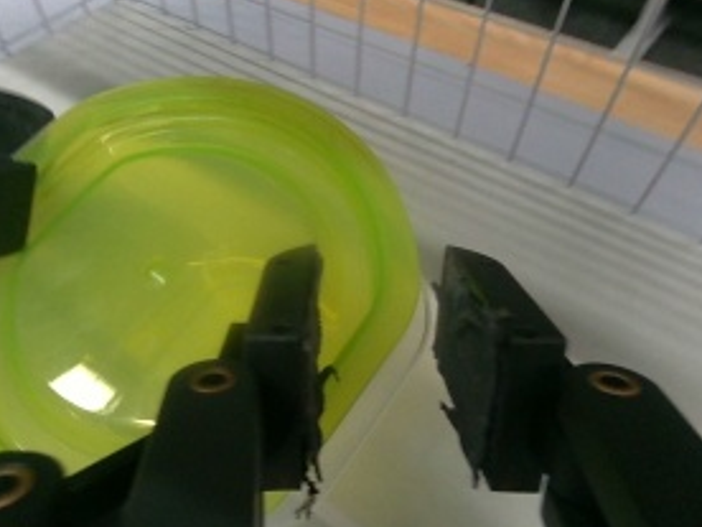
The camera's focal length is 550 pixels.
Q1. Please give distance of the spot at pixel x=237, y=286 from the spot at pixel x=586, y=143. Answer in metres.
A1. 0.151 metres

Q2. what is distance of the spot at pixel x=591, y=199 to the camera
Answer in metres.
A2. 0.221 metres

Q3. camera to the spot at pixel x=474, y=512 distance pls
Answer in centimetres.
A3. 14.7 centimetres

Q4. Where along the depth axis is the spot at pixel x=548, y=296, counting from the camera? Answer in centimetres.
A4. 19.0 centimetres

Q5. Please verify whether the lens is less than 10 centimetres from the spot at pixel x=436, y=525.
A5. no

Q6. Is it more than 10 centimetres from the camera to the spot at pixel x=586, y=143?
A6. yes

